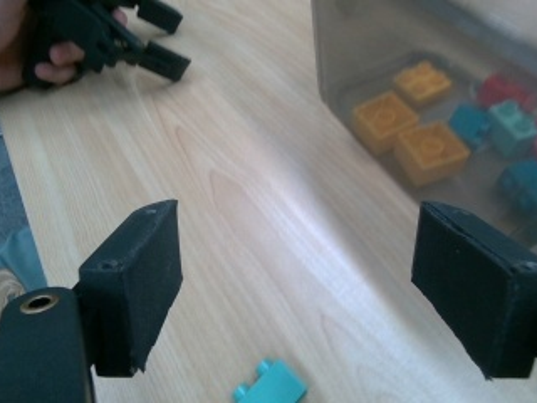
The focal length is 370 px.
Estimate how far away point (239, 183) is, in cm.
25.9
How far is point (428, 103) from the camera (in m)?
0.18
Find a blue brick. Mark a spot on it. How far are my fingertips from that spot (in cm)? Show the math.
Where the fingertips would meet: pixel (296, 222), depth ≈ 11.2 cm
Blue brick: pixel (514, 128), depth ≈ 14.1 cm
Ahead = object depth - fingertip depth = 14.1 - 11.2 = 2.9 cm
Right of the fingertips ≈ 8.7 cm
Down from the fingertips ≈ -3.5 cm
Straight-line distance = √(ahead² + right² + down²) = √(2.9² + 8.7² + (-3.5)²) = 9.8 cm
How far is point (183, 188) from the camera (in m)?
0.26
